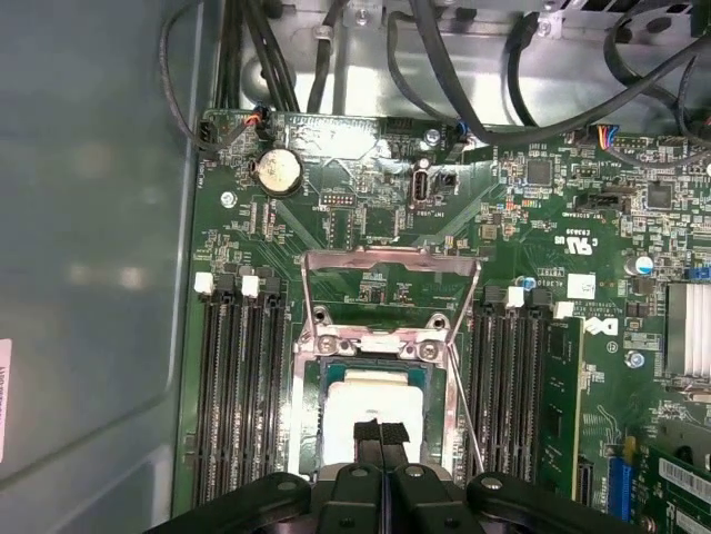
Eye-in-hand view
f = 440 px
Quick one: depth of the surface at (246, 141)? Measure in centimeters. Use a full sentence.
The surface at (246, 141) appears at a camera distance of 21.1 centimeters.
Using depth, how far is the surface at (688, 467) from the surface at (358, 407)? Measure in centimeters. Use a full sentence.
As the crow flies, the surface at (688, 467) to the surface at (358, 407) is 12.8 centimeters.
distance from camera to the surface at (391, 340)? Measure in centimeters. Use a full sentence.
From the lens, the surface at (391, 340) is about 20.0 centimeters away.
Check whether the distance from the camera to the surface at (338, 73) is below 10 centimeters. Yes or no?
No
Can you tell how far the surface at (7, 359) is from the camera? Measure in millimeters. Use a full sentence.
The depth of the surface at (7, 359) is 105 millimeters.
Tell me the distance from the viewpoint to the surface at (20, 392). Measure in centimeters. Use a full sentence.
The range from the camera to the surface at (20, 392) is 11.0 centimeters.
